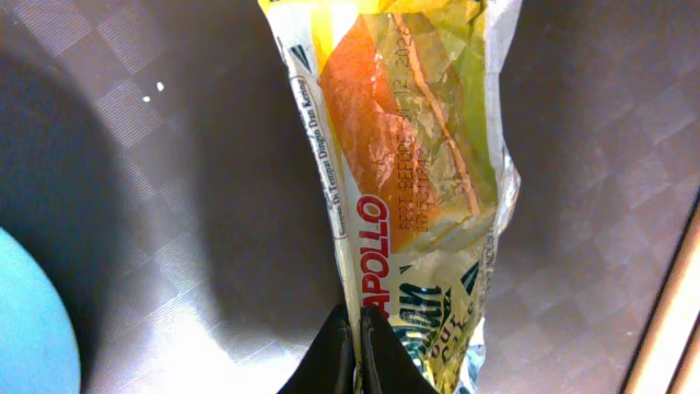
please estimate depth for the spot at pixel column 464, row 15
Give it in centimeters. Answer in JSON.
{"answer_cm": 7.6}
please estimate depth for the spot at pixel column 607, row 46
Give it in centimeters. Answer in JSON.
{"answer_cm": 8.6}
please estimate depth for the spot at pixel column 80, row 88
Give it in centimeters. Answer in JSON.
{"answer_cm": 8.1}
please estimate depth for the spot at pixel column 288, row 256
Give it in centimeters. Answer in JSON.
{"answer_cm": 9.2}
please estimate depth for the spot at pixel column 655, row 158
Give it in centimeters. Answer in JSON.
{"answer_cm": 9.2}
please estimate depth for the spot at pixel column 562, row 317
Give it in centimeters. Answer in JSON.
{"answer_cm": 10.0}
